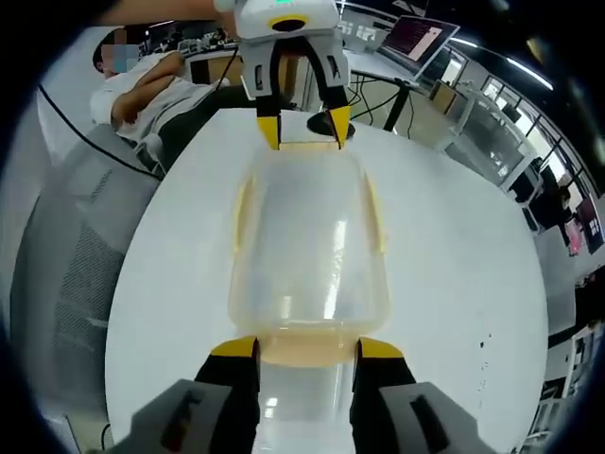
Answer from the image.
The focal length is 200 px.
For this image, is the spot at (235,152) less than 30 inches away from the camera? yes
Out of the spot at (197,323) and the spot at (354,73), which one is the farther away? the spot at (354,73)
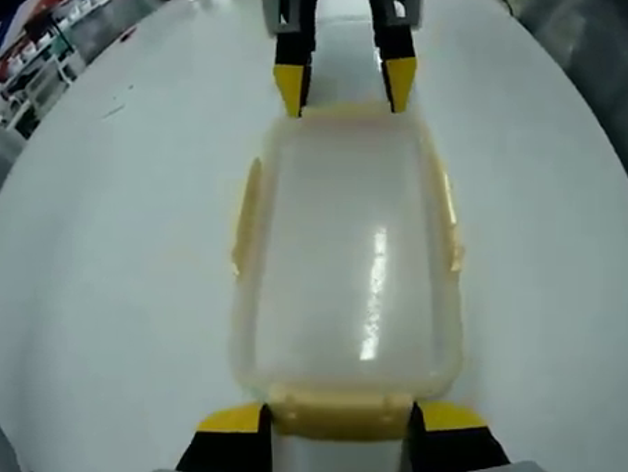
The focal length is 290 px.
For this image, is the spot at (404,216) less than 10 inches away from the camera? yes
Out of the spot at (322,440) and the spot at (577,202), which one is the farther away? the spot at (577,202)
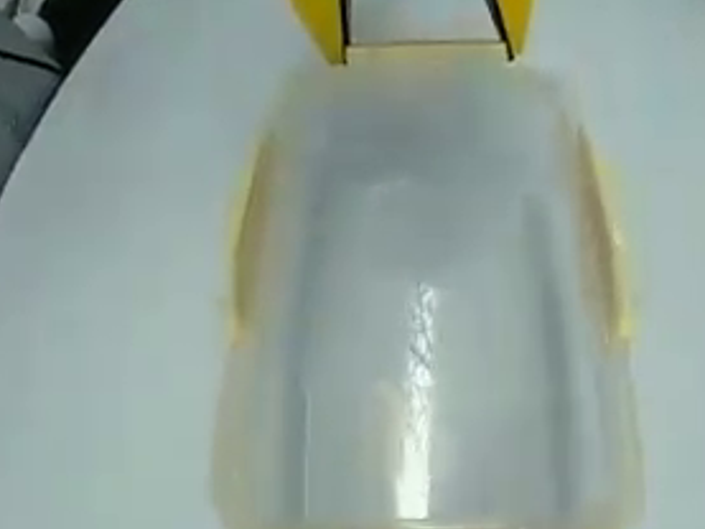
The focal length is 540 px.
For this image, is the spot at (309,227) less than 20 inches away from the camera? yes
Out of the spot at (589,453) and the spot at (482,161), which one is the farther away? the spot at (482,161)
